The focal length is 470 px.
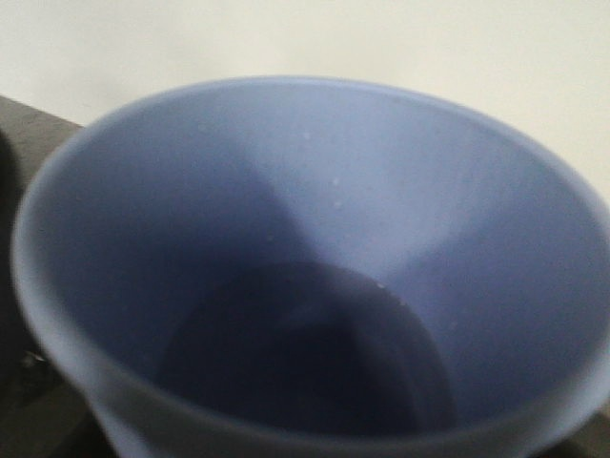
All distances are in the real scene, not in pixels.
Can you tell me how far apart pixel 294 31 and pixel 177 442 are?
329mm

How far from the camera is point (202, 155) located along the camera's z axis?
0.320 ft

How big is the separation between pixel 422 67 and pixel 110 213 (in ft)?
0.97

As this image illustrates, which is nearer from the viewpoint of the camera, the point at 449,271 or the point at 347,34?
the point at 449,271

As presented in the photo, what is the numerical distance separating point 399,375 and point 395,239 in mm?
33

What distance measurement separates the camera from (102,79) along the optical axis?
0.43m

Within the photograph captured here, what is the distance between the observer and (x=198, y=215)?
0.10 meters

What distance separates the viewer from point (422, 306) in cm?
10.5

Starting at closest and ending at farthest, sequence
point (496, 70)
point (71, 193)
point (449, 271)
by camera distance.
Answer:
point (71, 193)
point (449, 271)
point (496, 70)

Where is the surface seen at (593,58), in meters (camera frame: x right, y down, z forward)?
(0.181, -0.099, 0.295)

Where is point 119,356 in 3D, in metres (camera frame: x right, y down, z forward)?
(-0.033, 0.025, 0.086)

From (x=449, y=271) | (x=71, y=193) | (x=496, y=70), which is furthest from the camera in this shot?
(x=496, y=70)

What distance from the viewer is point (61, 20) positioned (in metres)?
0.41

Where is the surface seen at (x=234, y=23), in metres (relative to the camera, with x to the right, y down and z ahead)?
(-0.051, -0.147, 0.357)

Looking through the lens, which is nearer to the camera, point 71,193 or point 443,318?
point 71,193

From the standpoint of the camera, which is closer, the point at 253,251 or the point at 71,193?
the point at 71,193

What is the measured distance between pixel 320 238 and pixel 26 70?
0.46 m

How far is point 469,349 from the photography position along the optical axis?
3.58 inches

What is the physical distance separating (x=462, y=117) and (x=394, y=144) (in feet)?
0.05

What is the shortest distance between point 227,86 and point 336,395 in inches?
3.01

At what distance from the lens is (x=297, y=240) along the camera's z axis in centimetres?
11.6

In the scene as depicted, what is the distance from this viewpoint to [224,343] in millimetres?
95

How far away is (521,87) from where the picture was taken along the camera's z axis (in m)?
0.32
